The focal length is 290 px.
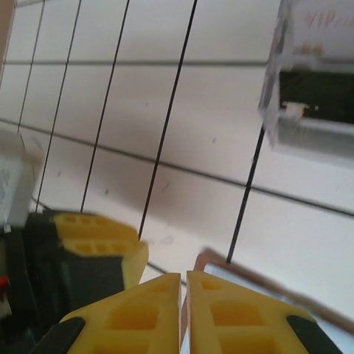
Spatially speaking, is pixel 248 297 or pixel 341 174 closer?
pixel 248 297

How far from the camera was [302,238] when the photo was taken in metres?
0.209

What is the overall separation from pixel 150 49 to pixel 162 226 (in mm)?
188

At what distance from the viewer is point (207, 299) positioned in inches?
2.77

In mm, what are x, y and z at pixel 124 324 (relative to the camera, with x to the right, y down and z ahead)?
(-13, 36, 71)

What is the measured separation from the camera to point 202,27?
27.6 centimetres

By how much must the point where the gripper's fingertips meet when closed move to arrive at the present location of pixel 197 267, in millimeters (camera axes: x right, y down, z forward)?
(15, 43, 159)

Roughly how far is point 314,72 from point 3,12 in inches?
23.64

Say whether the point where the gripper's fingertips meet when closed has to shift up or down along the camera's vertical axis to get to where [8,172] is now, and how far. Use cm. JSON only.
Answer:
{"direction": "up", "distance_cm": 3.7}

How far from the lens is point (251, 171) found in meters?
0.236

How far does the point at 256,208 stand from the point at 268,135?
0.058 m

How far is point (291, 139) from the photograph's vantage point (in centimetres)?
20.5

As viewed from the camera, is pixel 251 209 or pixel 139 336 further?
pixel 251 209

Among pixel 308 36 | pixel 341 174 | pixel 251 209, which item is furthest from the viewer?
pixel 251 209

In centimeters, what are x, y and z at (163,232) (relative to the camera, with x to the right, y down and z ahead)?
(-1.2, 5.4, 28.1)

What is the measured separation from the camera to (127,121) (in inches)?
12.79

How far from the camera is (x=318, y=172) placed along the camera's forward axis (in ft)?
0.678

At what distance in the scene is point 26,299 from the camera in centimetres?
14.4

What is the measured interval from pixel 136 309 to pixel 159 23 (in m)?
0.309

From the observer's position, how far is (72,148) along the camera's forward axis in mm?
379

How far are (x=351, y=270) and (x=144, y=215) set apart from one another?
0.607ft

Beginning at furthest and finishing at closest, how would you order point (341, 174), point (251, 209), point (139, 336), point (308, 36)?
point (251, 209) → point (341, 174) → point (308, 36) → point (139, 336)

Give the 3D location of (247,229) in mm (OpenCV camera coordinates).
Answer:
(57, 42, 233)

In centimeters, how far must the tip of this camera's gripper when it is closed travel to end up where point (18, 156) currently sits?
9.6

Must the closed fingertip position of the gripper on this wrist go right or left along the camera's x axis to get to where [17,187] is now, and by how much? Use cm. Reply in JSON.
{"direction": "left", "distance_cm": 7.7}

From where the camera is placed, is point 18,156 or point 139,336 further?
point 18,156

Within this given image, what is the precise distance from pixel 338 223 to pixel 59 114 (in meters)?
0.363
